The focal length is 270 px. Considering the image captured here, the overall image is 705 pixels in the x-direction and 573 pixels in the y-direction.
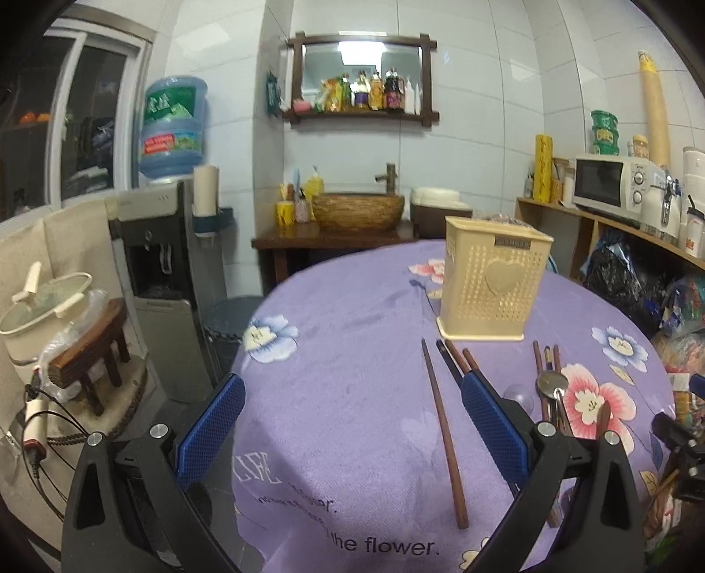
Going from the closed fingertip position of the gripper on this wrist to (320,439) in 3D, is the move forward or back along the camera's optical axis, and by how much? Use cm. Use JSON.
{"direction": "forward", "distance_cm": 7.7}

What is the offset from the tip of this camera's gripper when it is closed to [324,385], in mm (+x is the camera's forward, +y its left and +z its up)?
(140, 30, -58)

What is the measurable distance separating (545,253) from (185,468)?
0.39 metres

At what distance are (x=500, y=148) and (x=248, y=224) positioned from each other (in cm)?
132.9

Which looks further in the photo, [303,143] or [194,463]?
[303,143]

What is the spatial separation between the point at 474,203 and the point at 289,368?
4.484ft

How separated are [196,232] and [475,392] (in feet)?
3.03

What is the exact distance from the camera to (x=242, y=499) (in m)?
0.15

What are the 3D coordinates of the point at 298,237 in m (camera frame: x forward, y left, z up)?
(0.952, 0.200, 0.211)

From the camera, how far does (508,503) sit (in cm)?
13.5

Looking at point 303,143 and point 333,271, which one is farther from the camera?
point 303,143

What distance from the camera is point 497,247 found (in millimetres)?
287

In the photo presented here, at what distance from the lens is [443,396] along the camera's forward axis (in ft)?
0.83

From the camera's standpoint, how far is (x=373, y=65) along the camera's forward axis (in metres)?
1.01

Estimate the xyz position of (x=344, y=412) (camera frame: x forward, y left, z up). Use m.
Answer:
(0.238, 0.008, -0.109)

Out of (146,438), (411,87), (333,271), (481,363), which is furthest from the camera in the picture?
(411,87)

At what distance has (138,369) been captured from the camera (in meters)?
0.42

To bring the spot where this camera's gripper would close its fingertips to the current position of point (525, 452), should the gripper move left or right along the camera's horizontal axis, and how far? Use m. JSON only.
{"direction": "right", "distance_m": 0.049}

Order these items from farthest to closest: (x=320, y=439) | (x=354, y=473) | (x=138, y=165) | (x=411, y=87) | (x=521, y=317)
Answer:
(x=411, y=87), (x=138, y=165), (x=521, y=317), (x=320, y=439), (x=354, y=473)

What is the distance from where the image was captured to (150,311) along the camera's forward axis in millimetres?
823

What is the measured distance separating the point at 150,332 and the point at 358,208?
954 millimetres

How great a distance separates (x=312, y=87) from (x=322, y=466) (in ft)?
4.98

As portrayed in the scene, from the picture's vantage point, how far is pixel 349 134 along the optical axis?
1180mm

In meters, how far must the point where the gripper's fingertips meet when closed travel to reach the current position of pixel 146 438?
0.10

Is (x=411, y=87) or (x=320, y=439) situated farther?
(x=411, y=87)

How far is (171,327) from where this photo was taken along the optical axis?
0.85 m

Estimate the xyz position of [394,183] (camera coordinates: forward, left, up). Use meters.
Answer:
(1.208, -0.195, 0.541)
